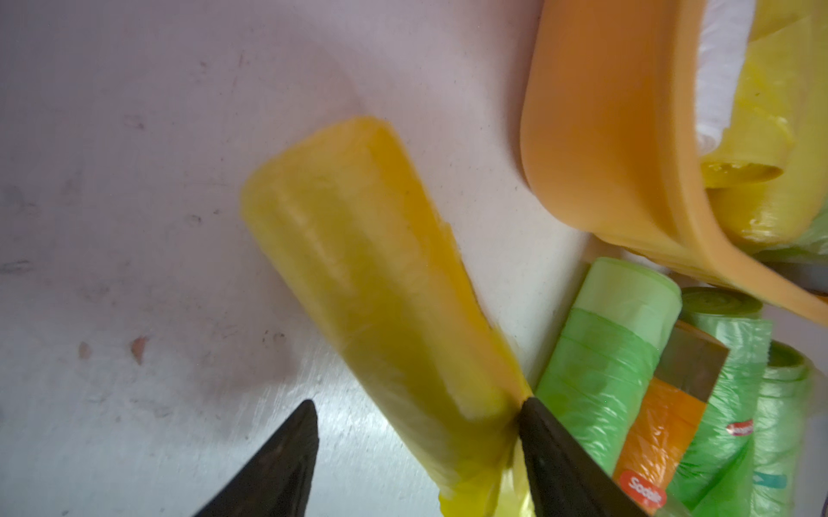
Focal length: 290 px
Prompt: To get to the yellow plastic trash-bag roll at <401, 343>, must the green roll at <625, 311> move right or left in the picture?
Response: left

Prompt: Depth from the camera, the green roll at <625, 311> as reference: is the yellow plastic trash-bag roll at <401, 343> farther or closer?
Response: closer

